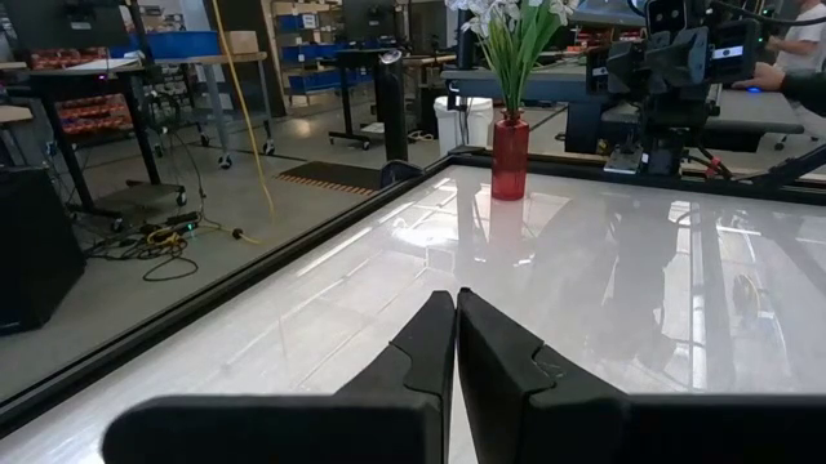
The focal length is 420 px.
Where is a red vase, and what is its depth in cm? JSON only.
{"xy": [511, 133], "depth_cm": 59.9}
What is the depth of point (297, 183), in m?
3.369
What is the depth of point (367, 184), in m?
3.260
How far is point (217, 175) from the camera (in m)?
3.663
